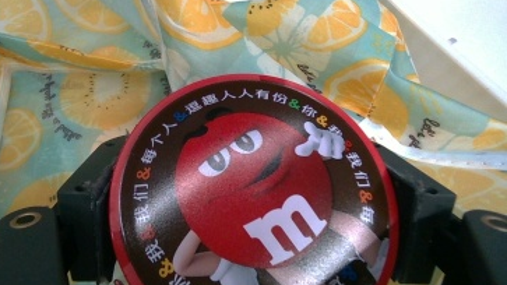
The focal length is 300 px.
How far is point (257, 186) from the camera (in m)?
0.070
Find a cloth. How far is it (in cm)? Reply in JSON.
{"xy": [57, 48], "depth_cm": 12.6}
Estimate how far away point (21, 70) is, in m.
0.156
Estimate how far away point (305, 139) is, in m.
0.075
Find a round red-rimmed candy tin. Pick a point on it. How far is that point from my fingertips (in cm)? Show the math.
Where the fingertips would meet: at (236, 155), depth ~ 11.4 cm
Round red-rimmed candy tin: at (253, 201), depth ~ 6.9 cm
Ahead = object depth - fingertip depth = 6.9 - 11.4 = -4.5 cm
Right of the fingertips ~ 0.0 cm
Down from the fingertips ~ 0.8 cm
Total distance = sqrt(ahead**2 + right**2 + down**2) = sqrt((-4.5)**2 + 0.0**2 + 0.8**2) = 4.6 cm
